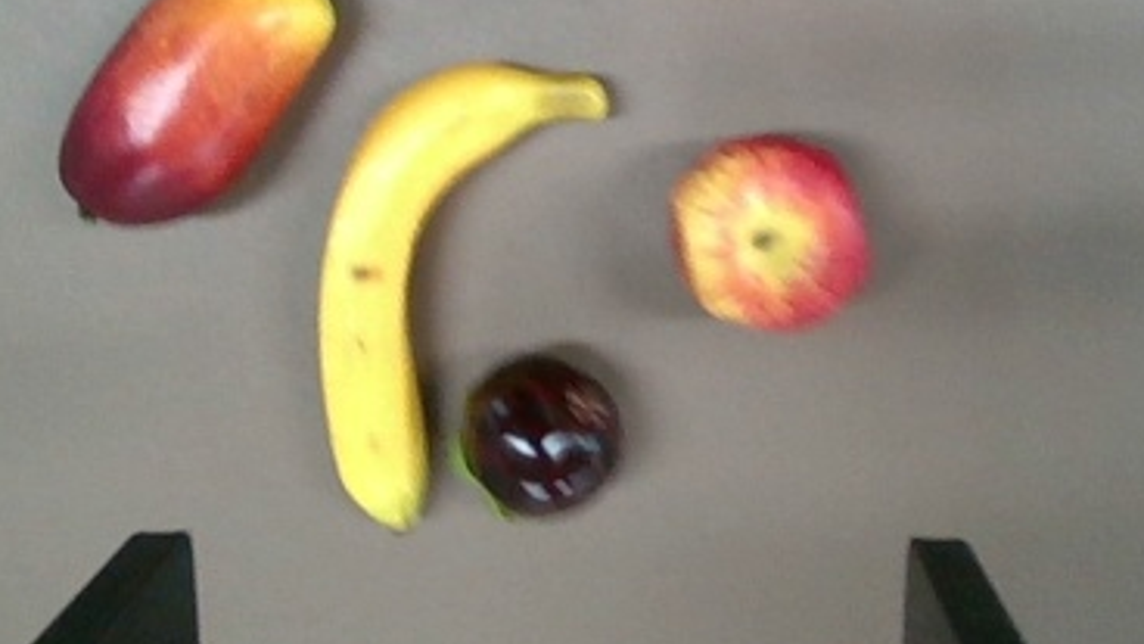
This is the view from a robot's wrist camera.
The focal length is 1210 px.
Switching this landscape shot to portrait by rotating it 90 degrees to the right, is the red apple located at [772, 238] below or above the banana? -> below
If the camera were pointing due south, would the red apple be west or east of the banana? -> west
If you pan a magnifier upward starting at the photo's bottom edge, which of the banana or the red apple does it pass over first? -> the red apple
